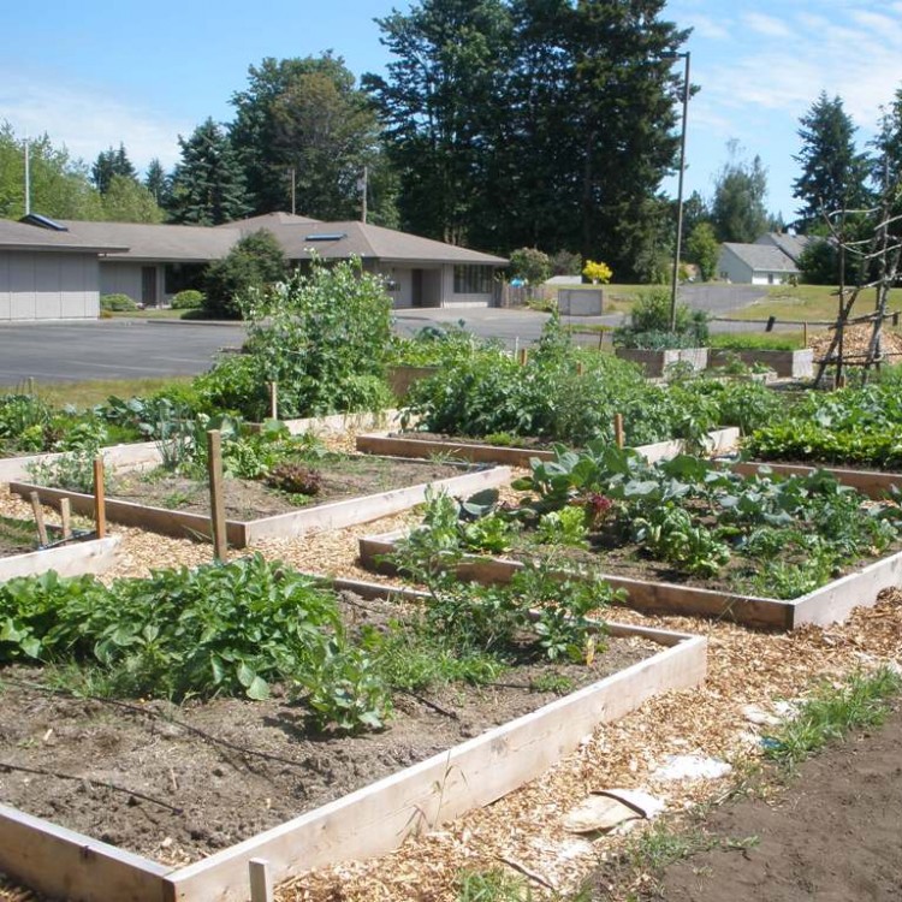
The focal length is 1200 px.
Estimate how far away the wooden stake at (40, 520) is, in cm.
790.6
